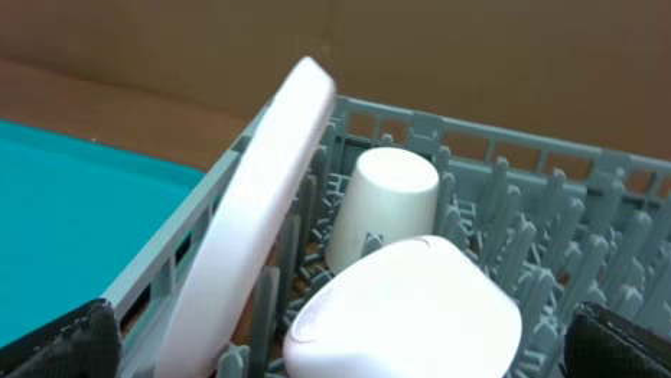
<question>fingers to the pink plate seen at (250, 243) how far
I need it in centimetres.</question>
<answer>roughly 8.6 centimetres</answer>
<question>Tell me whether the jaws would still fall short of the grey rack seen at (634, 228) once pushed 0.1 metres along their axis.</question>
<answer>yes</answer>
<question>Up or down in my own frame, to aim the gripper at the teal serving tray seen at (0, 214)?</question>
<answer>down</answer>
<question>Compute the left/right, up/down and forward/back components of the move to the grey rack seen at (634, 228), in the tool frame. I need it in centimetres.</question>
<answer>right by 23.4 centimetres, down by 13.8 centimetres and forward by 24.5 centimetres</answer>
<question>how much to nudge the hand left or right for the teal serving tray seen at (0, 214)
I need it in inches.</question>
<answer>left by 11.2 inches</answer>
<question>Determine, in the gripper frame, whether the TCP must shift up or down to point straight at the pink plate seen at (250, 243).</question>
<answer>down</answer>
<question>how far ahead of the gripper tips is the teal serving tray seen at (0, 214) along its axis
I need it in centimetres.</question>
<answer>roughly 25.5 centimetres</answer>
